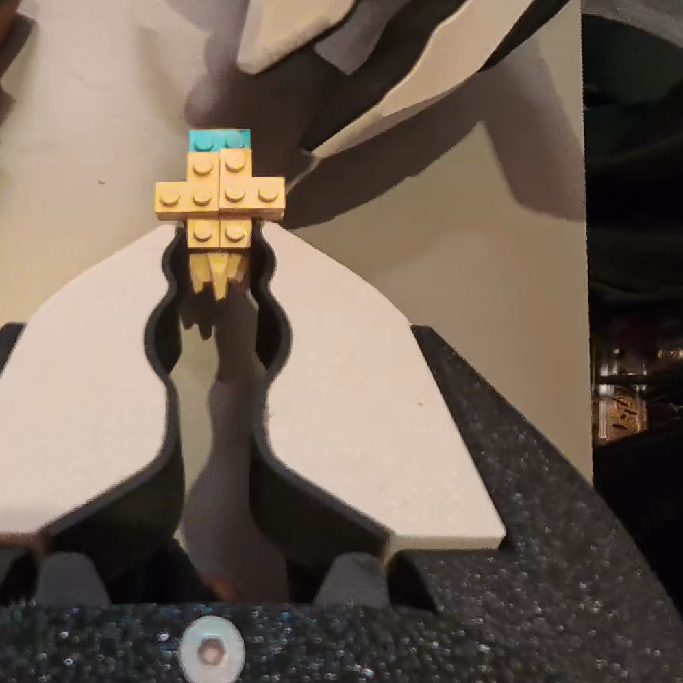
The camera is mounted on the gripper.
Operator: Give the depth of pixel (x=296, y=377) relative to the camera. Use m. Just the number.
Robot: 0.085
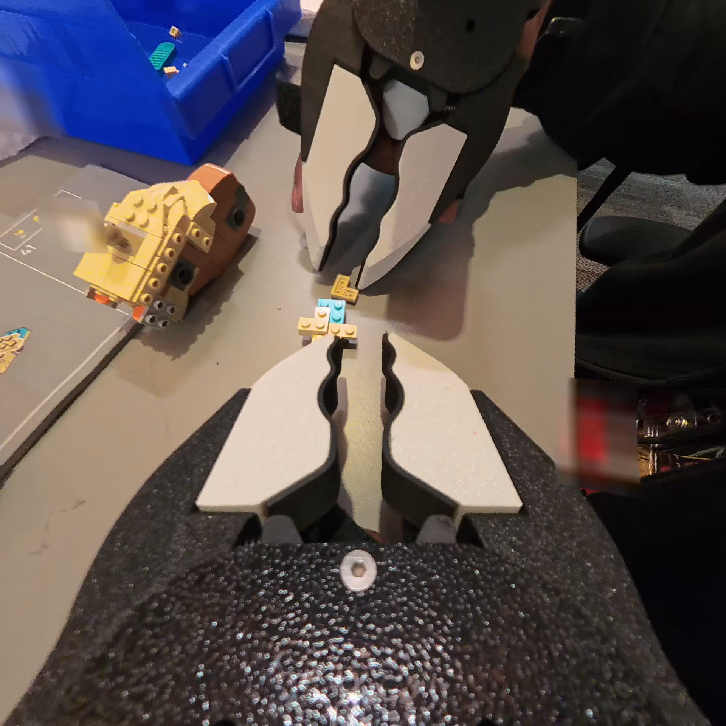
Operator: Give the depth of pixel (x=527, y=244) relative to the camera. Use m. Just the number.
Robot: 0.219
